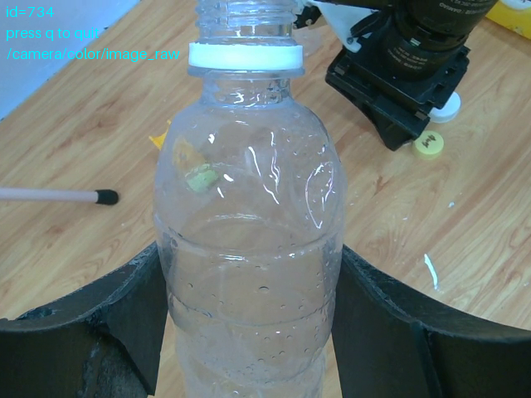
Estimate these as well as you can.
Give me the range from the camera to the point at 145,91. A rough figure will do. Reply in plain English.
About 0.51 meters from the camera.
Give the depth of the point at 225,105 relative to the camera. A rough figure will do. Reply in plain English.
Looks like 0.09 meters.
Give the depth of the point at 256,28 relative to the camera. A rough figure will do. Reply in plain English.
0.09 meters, roughly.
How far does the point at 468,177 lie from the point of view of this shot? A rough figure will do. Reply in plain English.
Estimated at 0.37 meters.
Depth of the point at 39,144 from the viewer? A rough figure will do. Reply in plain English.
That's 0.51 meters.
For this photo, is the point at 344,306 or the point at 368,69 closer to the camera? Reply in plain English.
The point at 344,306 is closer.
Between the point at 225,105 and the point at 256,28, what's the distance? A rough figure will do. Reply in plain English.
They're about 0.02 meters apart.
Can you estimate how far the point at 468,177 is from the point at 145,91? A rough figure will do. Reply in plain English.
About 0.42 meters, straight-line.
